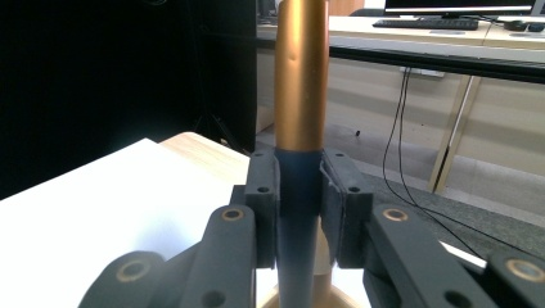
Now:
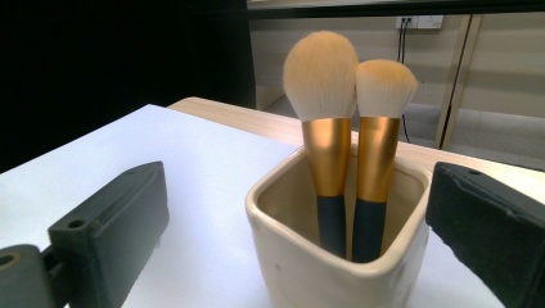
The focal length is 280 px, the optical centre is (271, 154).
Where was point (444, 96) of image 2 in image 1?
[441, 141]
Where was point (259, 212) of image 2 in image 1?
out of view
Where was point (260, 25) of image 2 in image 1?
[268, 49]
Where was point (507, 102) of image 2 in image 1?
[502, 154]
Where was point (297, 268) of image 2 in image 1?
out of view
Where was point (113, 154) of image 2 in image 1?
[100, 197]
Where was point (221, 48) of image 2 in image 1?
[227, 69]
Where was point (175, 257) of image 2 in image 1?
out of view
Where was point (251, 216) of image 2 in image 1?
out of view
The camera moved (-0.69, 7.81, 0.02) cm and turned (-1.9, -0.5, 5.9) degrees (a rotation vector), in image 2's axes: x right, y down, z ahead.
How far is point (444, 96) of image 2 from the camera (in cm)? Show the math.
Match in image 1: (441, 141)
Lens distortion: small
With the camera's turn undone = (441, 141) rotated by (1.9, 0.5, -5.9) degrees = (442, 114)
Disparity in y = 114 - 96 = 18 px
Pixels from centre = 114 - 154 = -40 px
Depth = (focal length * move down - pixels from centre * move ahead) / disparity = (280 * 7.81 - (-40) * 0.02) / 18 = (2186.8 - (-0.8)) / 18 = 2187.6 / 18 = 121.5 cm
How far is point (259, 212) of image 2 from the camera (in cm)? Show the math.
Match in image 1: out of view, so can't triangulate
Estimated depth ~ 13.9 cm
